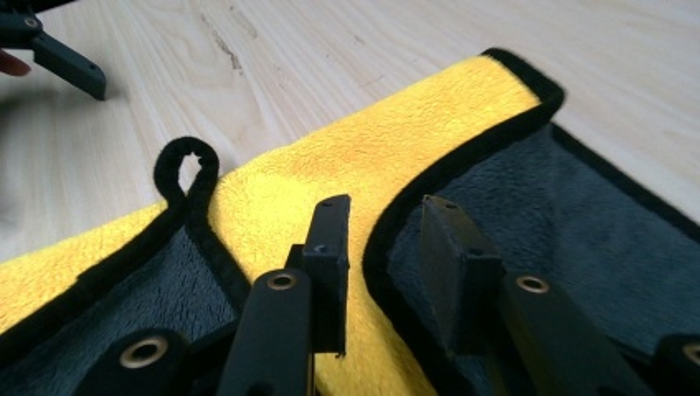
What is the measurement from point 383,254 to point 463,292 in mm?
58

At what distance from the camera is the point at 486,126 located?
17.2cm

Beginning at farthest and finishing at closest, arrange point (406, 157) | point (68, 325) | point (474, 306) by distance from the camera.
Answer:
point (406, 157) → point (68, 325) → point (474, 306)

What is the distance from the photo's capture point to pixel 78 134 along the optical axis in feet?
0.729

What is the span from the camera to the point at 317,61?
23.8cm

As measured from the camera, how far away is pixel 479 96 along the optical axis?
177 mm

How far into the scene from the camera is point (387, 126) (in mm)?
176

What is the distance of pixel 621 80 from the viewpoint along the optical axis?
19.9 cm

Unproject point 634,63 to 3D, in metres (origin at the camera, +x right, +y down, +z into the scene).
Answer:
(0.164, -0.077, 0.205)

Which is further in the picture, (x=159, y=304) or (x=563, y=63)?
(x=563, y=63)

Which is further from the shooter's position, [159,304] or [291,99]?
[291,99]

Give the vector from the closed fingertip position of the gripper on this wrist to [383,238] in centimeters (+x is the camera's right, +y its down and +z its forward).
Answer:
(0.4, 0.8, 1.9)

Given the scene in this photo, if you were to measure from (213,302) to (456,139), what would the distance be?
0.127 meters

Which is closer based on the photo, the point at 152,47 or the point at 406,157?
the point at 406,157

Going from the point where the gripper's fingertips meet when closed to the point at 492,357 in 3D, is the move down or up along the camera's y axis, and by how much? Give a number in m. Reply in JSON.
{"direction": "down", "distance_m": 0.024}

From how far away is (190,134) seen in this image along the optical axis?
211 millimetres

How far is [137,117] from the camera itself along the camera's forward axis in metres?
0.225

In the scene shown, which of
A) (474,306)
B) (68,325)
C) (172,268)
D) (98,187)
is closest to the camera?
(474,306)

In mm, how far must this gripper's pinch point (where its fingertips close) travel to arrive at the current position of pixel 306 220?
55

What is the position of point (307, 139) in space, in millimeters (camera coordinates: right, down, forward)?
(-21, -29, 179)

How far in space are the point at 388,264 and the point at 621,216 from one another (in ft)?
0.339

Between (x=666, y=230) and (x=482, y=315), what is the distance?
12.3cm

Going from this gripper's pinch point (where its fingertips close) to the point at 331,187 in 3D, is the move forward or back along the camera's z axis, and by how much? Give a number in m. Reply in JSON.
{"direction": "forward", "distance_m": 0.055}

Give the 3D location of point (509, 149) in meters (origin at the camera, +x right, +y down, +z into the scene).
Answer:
(0.065, -0.020, 0.145)

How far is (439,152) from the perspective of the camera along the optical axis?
0.556 ft

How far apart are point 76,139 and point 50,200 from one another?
46mm

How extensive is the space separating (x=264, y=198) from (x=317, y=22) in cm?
16.5
